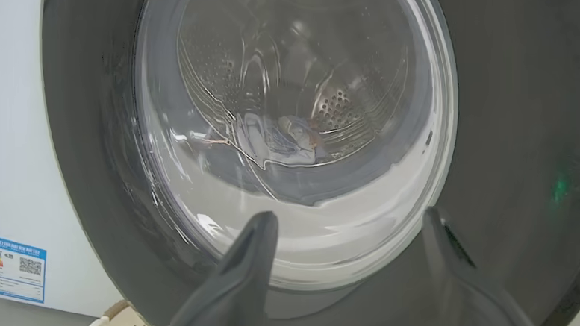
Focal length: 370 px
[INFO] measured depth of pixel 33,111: 41.5 cm
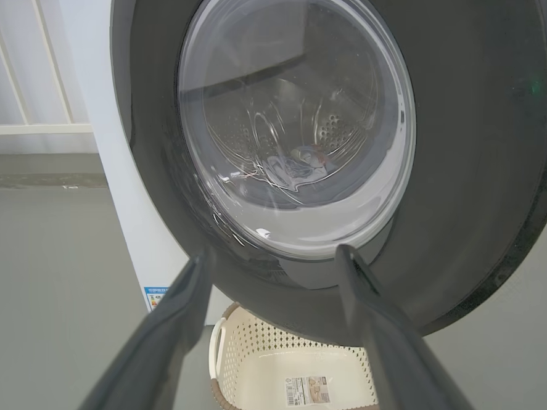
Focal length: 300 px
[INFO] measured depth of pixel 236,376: 54.0 cm
